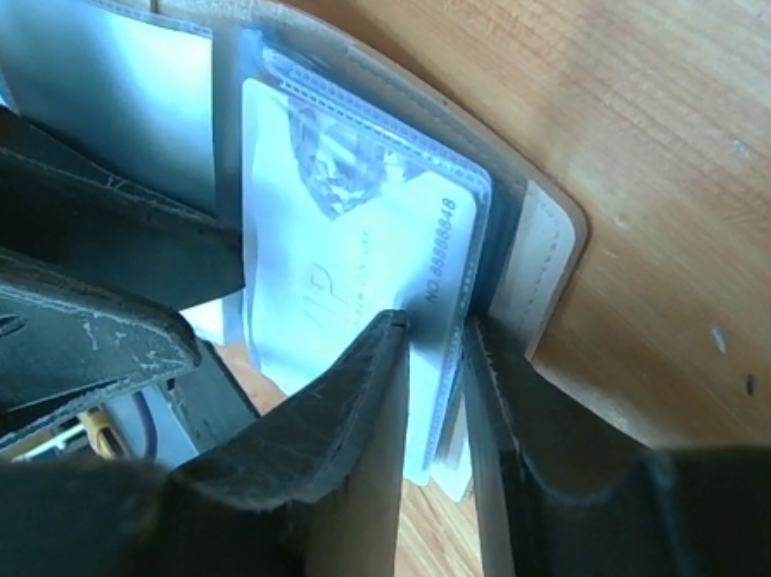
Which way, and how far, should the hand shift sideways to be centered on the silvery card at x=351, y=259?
0.5 in left
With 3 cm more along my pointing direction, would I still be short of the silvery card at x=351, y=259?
nope
